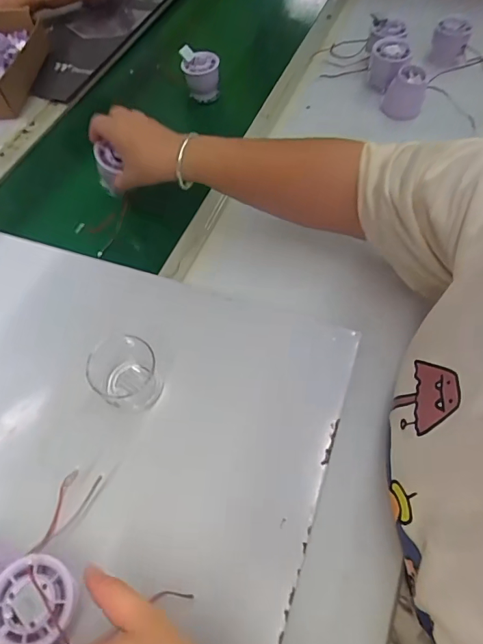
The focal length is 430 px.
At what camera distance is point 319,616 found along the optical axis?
337 millimetres

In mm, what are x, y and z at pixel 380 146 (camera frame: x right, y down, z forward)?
(132, -167, 413)

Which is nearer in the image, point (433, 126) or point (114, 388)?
point (114, 388)

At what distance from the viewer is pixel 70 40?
0.788m

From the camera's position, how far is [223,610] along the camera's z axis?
344 mm

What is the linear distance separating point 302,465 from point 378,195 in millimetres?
261

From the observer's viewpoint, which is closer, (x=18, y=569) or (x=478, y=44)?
(x=18, y=569)

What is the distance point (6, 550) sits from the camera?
34.5 cm

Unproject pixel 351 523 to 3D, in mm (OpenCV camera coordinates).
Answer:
(92, 169, 364)

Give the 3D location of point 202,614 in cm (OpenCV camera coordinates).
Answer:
(-3.1, 23.0, 34.1)

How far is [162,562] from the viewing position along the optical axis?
1.184 feet

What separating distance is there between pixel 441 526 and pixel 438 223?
22.5cm

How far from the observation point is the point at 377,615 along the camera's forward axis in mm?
337

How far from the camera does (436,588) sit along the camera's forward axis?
0.294 m

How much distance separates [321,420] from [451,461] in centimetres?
12.3

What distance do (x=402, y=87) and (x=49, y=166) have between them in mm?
692

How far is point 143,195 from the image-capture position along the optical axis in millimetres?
596

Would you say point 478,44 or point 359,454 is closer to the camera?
point 359,454

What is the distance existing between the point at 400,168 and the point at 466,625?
1.137 feet

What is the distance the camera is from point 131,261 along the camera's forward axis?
0.671 metres

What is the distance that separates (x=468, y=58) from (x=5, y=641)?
90.6 cm

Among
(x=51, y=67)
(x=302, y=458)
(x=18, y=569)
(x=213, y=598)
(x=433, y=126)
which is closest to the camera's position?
(x=18, y=569)

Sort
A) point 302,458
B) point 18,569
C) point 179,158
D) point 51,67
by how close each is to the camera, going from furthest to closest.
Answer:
1. point 51,67
2. point 179,158
3. point 302,458
4. point 18,569
